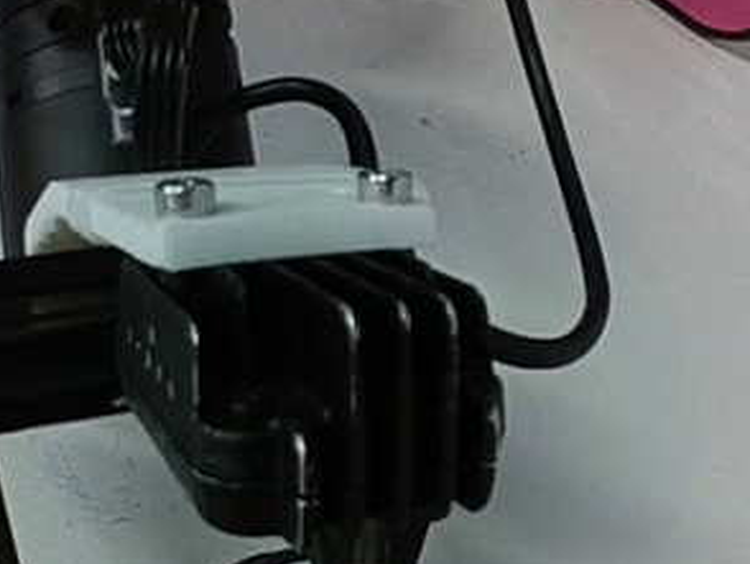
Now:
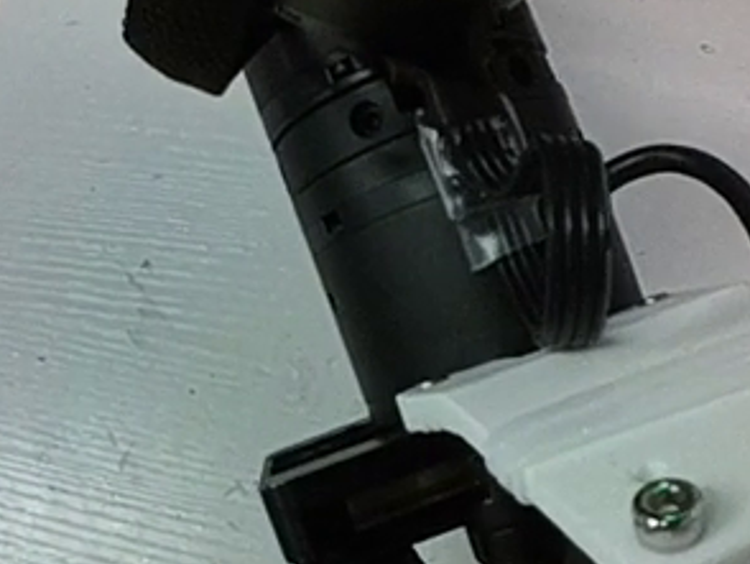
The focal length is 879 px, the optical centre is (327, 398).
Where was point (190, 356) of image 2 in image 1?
out of view
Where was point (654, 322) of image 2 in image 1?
moved
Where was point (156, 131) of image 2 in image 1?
out of view
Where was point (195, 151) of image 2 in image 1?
out of view
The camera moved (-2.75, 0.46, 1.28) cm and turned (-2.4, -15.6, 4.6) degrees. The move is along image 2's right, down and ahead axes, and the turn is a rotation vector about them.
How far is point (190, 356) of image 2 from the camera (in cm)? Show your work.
In image 1: out of view, so can't triangulate
Estimated depth ≈ 29.8 cm
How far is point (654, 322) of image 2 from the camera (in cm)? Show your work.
In image 1: it moved, so can't triangulate
Estimated depth ≈ 10.8 cm
